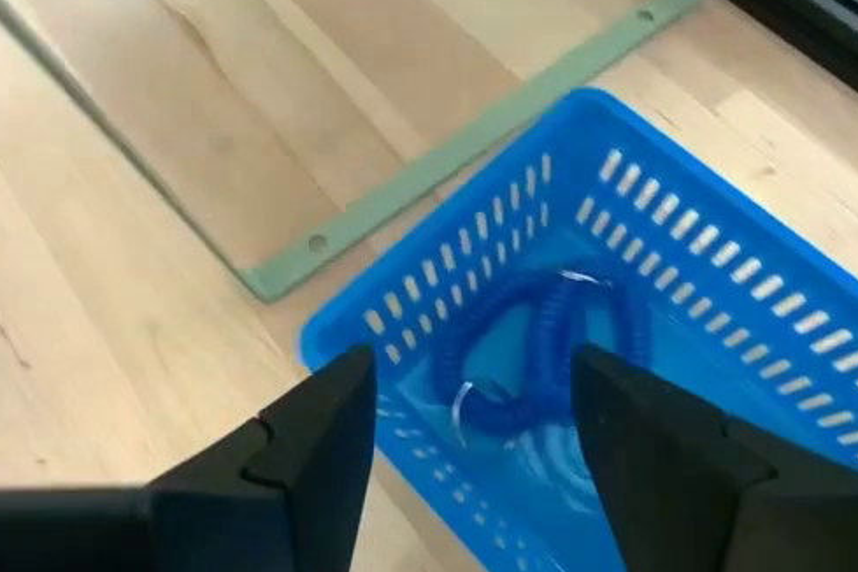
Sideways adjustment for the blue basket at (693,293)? That's 7.5 cm right.
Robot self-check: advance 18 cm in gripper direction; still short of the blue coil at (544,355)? no
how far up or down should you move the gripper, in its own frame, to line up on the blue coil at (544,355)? The gripper should go 3.7 cm down.
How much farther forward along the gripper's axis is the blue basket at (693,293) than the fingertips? I'd say 7.3 cm.
